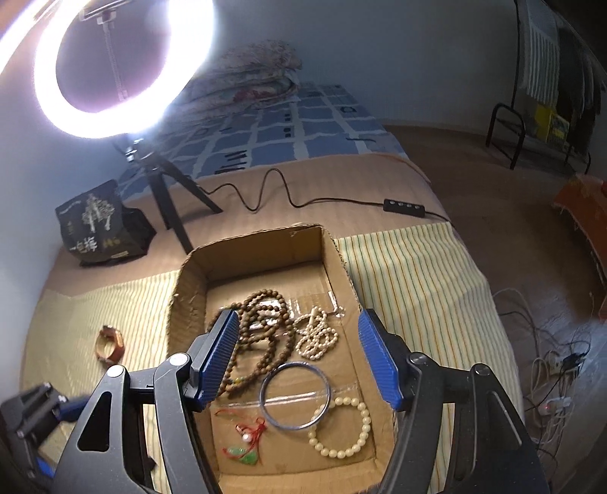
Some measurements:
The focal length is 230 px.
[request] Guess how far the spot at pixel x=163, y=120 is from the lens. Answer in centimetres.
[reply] 83.8 cm.
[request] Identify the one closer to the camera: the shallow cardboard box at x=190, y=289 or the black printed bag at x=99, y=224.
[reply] The shallow cardboard box.
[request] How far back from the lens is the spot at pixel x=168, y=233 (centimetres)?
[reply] 39.3 cm.
